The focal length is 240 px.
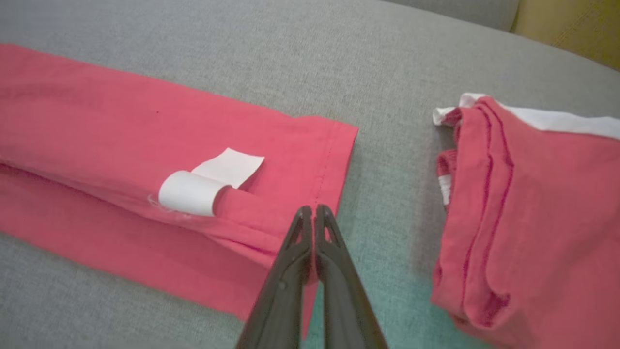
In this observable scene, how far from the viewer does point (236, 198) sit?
0.370 ft

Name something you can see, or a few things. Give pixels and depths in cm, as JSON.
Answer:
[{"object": "curled white label", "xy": [193, 192], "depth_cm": 10.8}]

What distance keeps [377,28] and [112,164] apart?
24.2cm

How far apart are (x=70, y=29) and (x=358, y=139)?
0.29 metres

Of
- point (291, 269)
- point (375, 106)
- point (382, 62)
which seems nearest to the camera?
point (291, 269)

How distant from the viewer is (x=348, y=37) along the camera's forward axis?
21.4 cm

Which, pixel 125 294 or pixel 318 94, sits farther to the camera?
pixel 318 94

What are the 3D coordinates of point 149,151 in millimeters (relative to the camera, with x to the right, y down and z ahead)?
(-100, -26, 146)

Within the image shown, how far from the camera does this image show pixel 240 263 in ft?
0.43

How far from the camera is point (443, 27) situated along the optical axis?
23.6cm

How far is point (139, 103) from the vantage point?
16.3 cm

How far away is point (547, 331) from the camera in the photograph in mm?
103

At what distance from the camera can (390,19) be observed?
0.770ft

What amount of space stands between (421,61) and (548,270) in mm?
181

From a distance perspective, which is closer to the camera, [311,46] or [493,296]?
[493,296]

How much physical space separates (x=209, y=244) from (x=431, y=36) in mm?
267

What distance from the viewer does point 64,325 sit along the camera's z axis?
0.431ft

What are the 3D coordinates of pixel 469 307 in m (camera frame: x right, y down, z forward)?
(0.069, 0.050, 0.102)
